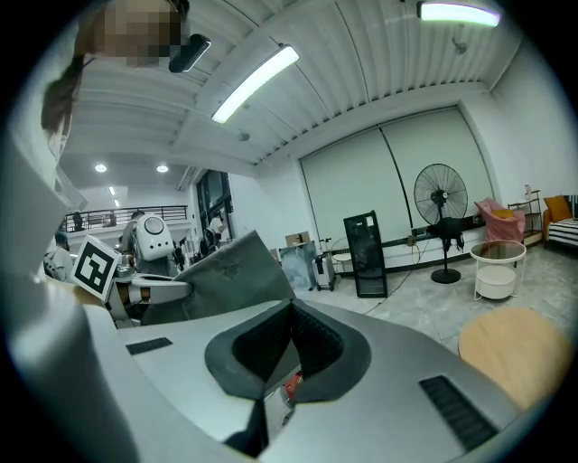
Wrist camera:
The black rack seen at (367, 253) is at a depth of 149 centimetres.
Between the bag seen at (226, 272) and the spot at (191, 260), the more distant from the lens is the spot at (191, 260).
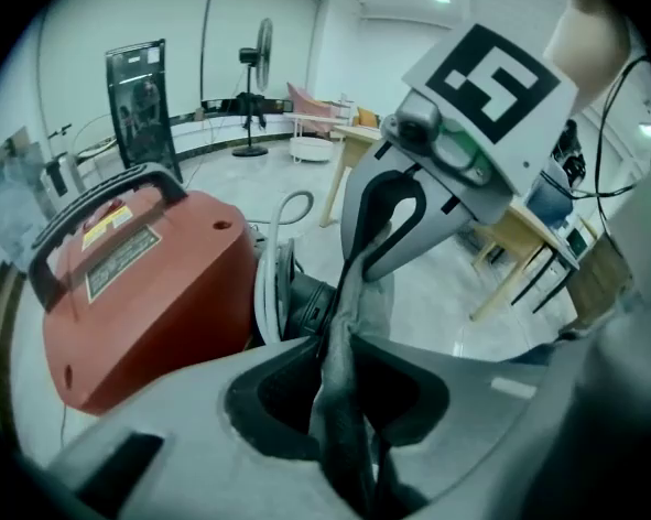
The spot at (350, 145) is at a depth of 53 centimetres.
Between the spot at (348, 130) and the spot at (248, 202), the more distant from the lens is the spot at (248, 202).
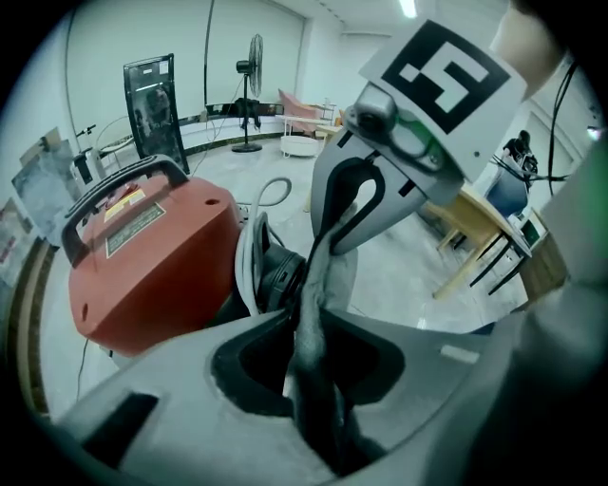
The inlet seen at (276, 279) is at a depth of 11 centimetres.
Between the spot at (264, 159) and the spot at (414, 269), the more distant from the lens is the spot at (264, 159).
